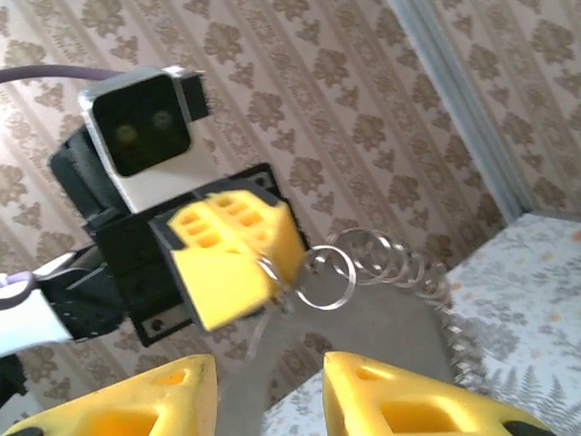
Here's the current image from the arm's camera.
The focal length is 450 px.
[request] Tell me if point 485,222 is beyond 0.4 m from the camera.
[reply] Yes.
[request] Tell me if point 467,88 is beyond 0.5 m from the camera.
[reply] Yes.
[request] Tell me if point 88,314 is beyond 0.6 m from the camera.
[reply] No.
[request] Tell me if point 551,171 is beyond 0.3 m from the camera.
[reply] Yes.
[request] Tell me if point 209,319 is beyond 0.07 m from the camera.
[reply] Yes.
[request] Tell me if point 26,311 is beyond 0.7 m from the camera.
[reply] No.
